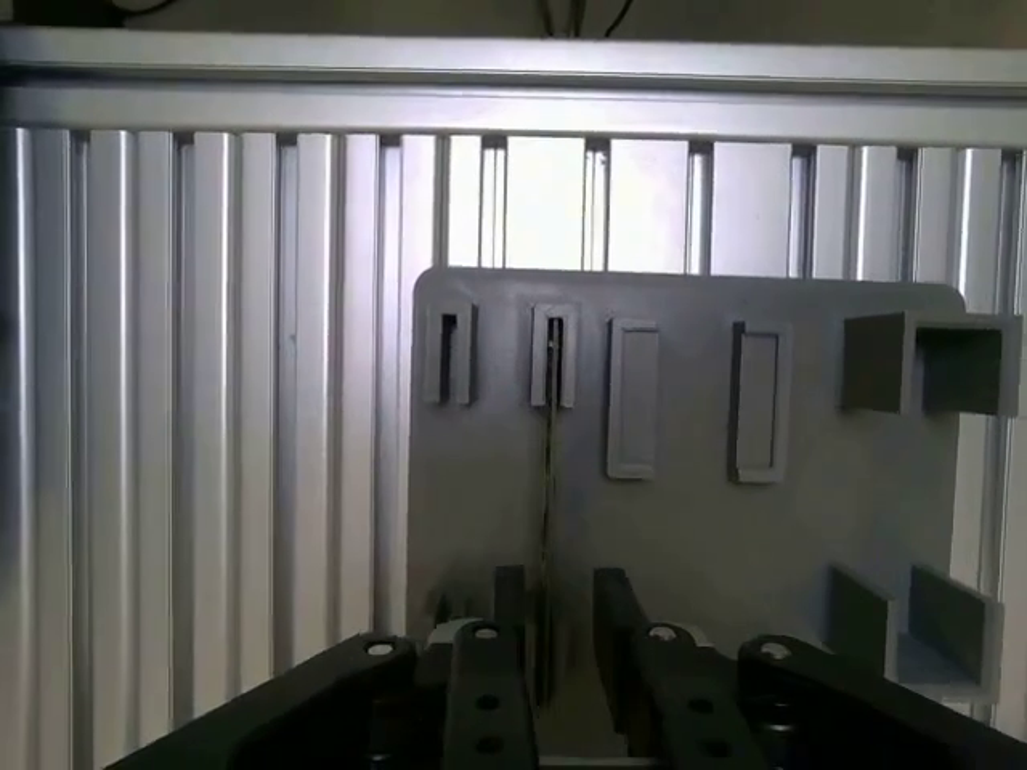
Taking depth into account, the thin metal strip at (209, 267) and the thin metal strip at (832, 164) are 0.24 m apart.
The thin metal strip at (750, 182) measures 0.03 m across.
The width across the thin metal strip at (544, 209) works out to 0.03 m.
